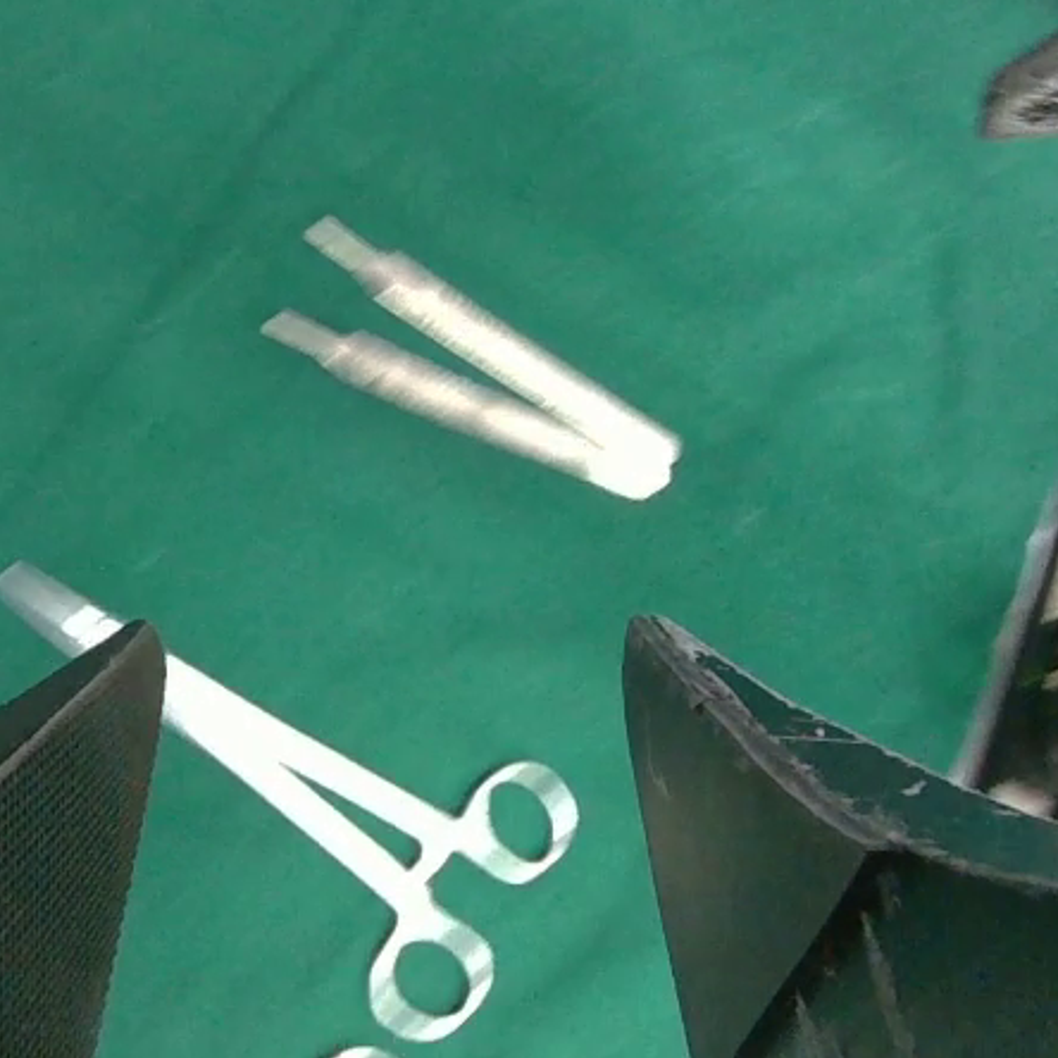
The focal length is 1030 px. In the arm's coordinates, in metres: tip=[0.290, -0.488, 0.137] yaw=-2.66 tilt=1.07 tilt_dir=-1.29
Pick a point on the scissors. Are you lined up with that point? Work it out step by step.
Scissors: at (282, 761)
Going straight down, the gripper lands at: (227, 659)
Error right in the image ≈ 0.015 m
Error up in the image ≈ -0.025 m
Image right, in the arm's axes = (cos(yaw), sin(yaw)) = (cos(-2.66), sin(-2.66)) = (-0.886, -0.463)
Image up, in the arm's axes = (-sin(yaw), cos(yaw)) = (0.463, -0.886)
Move = error right × image right + error up × image up = 0.015 × (-0.886, -0.463) + (-0.025) × (0.463, -0.886) = (-0.025, 0.015) m
Target = tip + move = (0.290, -0.488) + (-0.025, 0.015) = (0.265, -0.473) m
Distance to move = √((-0.025)² + 0.015²) = 0.029 m
Lined up (within 0.02 m)? 0.029 ≥ 0.02, so no
